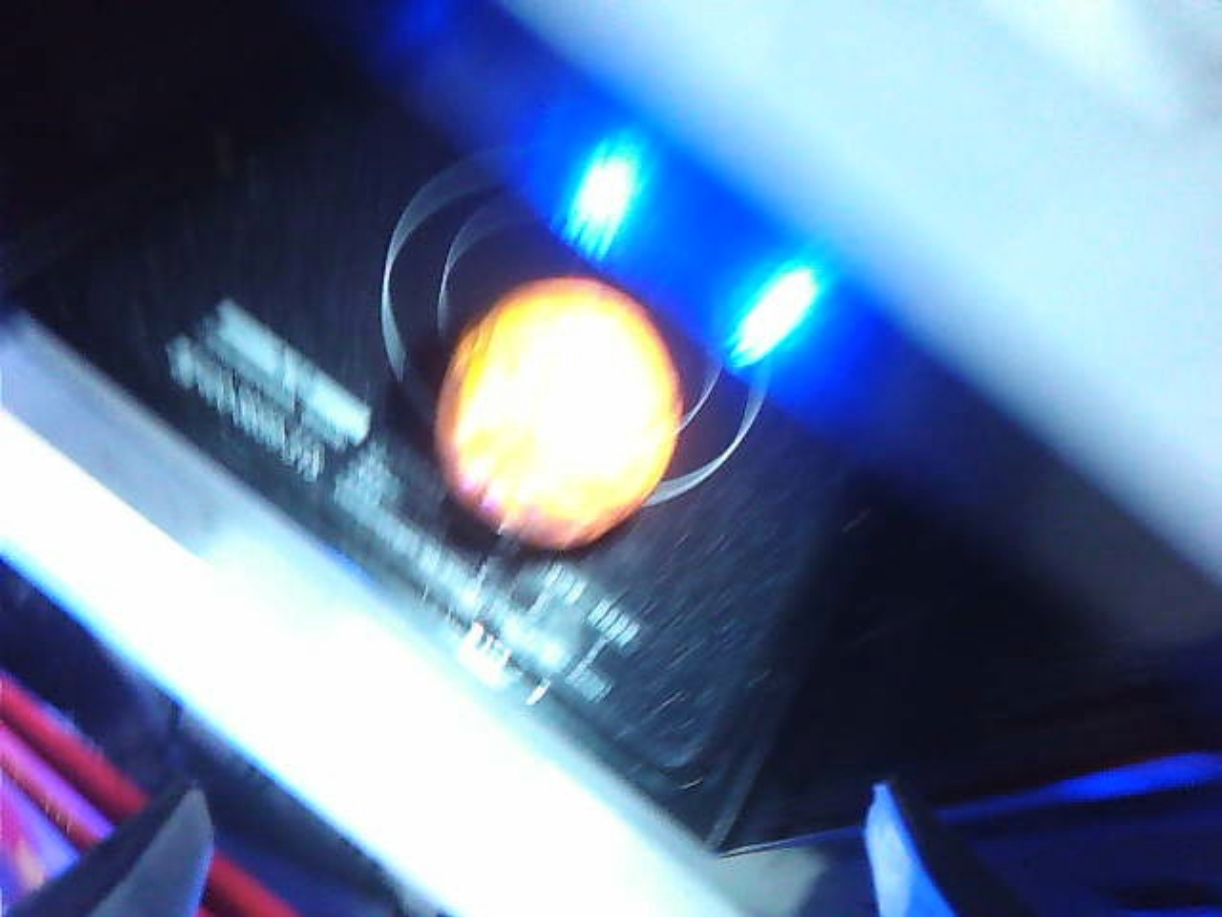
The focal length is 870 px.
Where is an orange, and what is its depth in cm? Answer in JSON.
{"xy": [558, 409], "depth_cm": 24.7}
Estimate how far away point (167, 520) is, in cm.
26.6
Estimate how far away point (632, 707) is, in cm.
28.9
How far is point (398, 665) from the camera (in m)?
0.275
